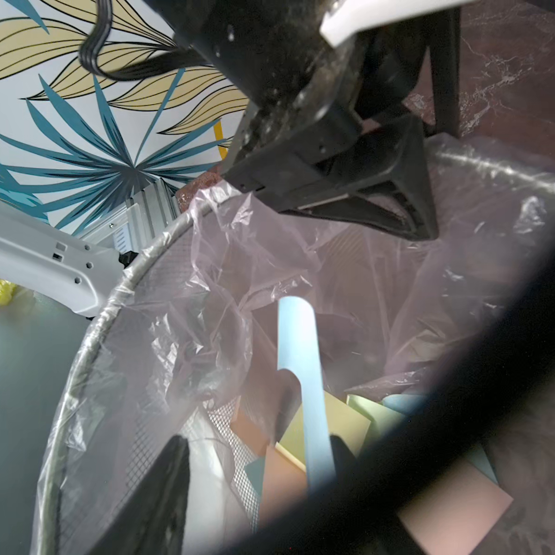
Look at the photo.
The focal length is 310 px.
Please say distance from gripper finger tip until the yellow sticky note at <348, 424>. A rough figure will do.
I estimate 189 millimetres.
State whether the pale blue sticky note at <403, 403> appears left or right of the gripper.
The answer is right.
How much more forward travel do the fingers need to be level with the pale blue sticky note at <403, 403>? A rough figure will do.
Roughly 111 millimetres.
